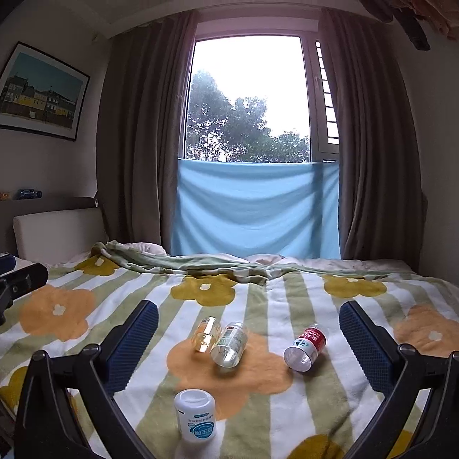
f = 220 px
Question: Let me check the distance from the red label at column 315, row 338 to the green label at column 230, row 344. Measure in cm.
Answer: 18.4 centimetres.

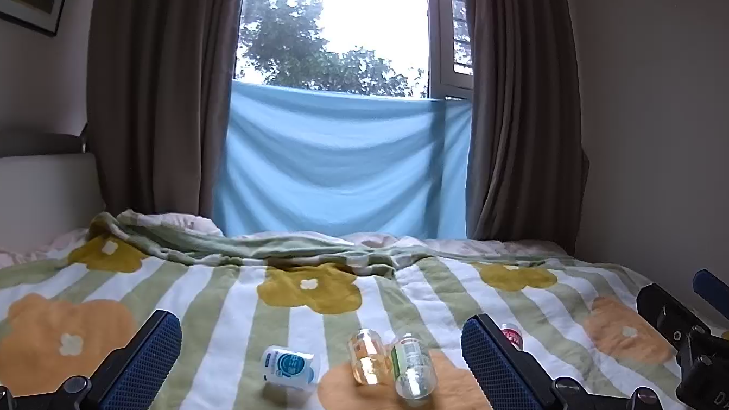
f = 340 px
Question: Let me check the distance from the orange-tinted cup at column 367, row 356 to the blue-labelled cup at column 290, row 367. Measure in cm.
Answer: 12.6 centimetres.

